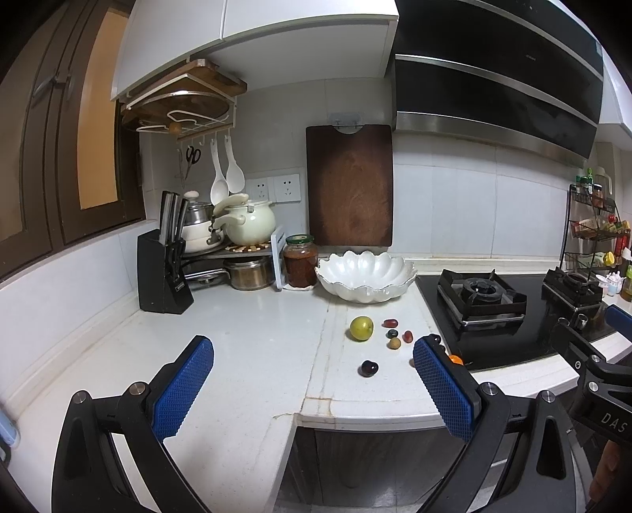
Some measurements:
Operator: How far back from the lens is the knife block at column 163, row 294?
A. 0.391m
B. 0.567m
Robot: B
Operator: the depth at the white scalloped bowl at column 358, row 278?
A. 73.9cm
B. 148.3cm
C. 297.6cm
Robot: A
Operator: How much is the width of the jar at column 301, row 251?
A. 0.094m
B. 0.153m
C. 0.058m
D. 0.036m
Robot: A
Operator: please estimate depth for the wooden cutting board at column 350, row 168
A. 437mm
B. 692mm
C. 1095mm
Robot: B
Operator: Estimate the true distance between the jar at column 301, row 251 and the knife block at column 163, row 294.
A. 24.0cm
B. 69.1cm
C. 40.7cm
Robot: C
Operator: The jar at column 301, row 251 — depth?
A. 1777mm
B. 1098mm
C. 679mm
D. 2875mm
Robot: C
